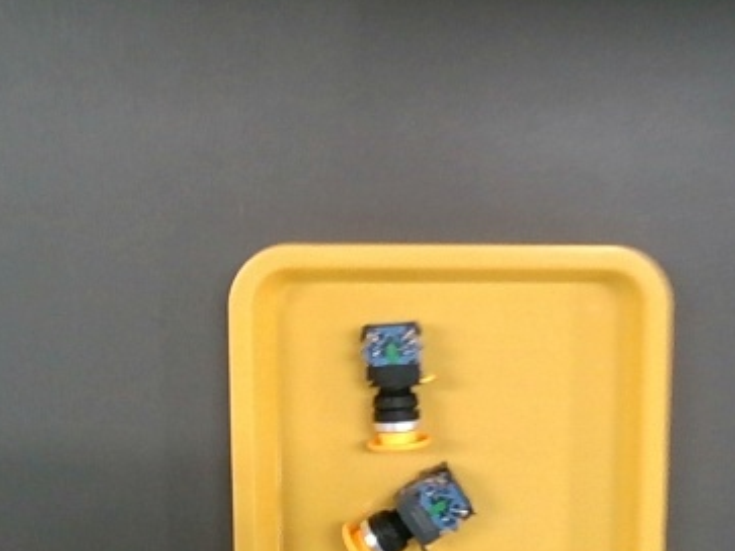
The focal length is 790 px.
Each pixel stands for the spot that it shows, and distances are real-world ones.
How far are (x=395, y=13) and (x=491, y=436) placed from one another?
0.279 metres

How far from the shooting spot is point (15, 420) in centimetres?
52.5

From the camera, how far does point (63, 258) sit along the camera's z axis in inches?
20.54

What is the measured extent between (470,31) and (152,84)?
0.205m

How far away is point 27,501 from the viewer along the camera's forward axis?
1.723 feet

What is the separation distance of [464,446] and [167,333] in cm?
20.8

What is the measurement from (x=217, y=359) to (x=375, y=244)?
128mm

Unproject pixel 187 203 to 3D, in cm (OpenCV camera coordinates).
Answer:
(-11.6, -4.6, 51.7)

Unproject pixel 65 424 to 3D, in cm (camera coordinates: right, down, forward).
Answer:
(-19.9, 9.9, 52.3)

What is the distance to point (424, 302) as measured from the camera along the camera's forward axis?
1.675ft

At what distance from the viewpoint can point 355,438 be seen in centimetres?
51.4

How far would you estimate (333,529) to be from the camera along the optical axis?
0.515 m

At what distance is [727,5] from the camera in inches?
19.28

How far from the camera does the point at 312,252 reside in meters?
0.486

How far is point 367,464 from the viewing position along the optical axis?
0.513 m

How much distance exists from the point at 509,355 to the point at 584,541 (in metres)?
0.135

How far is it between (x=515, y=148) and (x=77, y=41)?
287 millimetres

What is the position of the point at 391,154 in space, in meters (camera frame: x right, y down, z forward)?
(0.016, -0.076, 0.505)

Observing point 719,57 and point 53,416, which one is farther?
point 53,416
